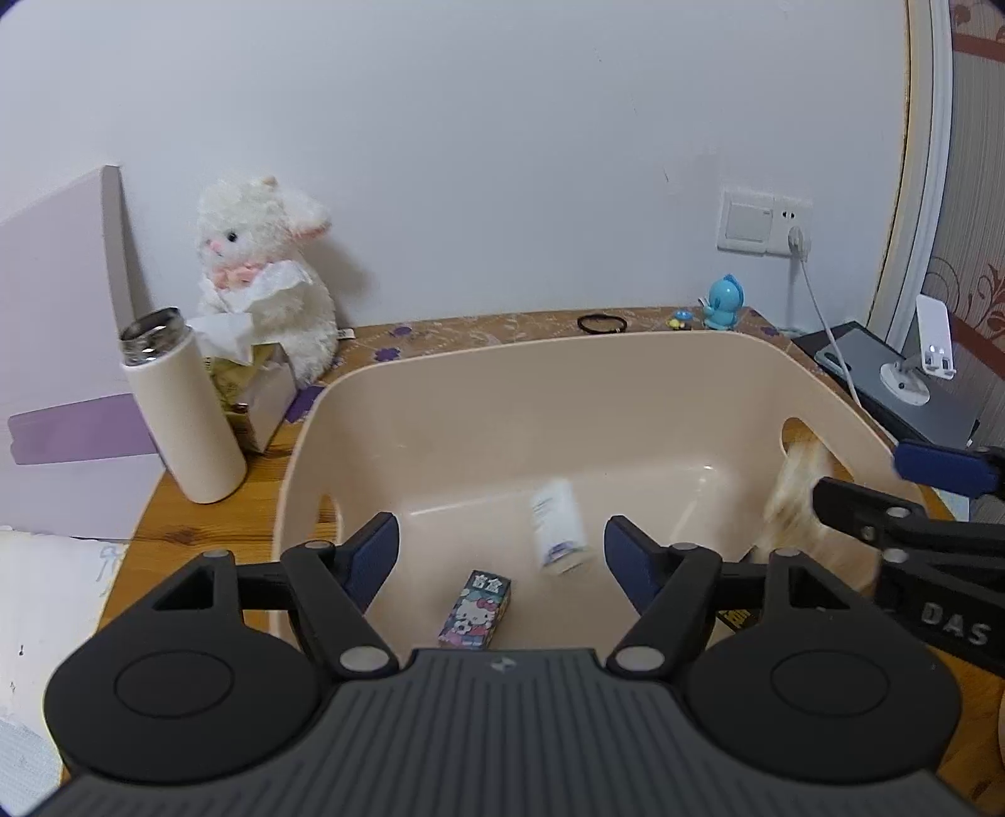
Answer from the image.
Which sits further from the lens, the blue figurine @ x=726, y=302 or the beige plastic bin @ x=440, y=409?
I'd go with the blue figurine.

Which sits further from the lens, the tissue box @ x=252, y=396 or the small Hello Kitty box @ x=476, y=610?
I'd go with the tissue box.

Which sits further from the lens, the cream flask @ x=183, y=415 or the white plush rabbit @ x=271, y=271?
I'd go with the white plush rabbit.

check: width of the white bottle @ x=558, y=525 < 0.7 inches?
No.

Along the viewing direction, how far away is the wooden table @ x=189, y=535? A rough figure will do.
It's 12 inches away.

